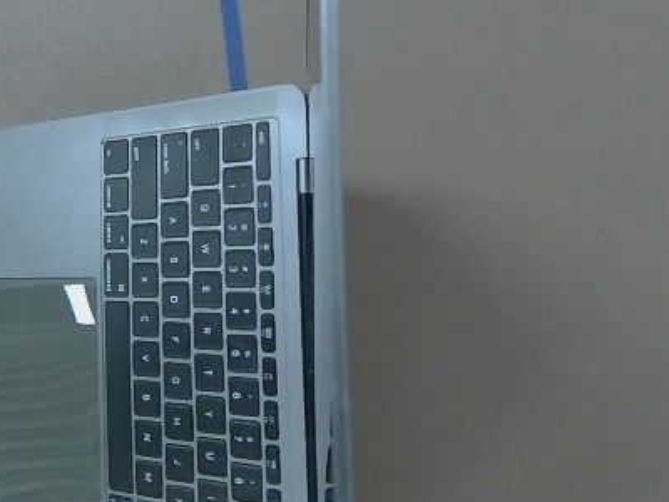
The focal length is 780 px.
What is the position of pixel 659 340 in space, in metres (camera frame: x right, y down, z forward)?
(0.173, 0.047, 0.429)

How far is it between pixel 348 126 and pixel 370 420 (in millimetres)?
165

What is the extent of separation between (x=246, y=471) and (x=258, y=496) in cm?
1.0

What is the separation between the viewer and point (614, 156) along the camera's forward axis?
43.1 cm

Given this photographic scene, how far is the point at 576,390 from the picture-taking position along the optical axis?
43.1 cm

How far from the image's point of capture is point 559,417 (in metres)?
0.431

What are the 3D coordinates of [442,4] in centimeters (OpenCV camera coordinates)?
(6.1, -14.0, 43.7)

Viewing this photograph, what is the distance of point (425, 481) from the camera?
1.426 ft

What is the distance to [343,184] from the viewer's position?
1.442ft

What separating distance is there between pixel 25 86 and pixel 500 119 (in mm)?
276

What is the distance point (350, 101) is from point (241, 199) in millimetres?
151

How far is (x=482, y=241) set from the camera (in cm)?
43.4

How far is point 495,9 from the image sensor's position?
43.6 centimetres

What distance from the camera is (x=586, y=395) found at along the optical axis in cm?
43.1

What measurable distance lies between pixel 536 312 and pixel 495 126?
0.342 ft

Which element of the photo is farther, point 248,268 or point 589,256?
point 589,256

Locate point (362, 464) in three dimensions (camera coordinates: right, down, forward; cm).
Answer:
(1.5, 11.7, 43.6)

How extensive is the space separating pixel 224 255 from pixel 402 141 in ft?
0.530

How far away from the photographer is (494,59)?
17.14 inches

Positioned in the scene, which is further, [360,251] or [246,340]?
[360,251]
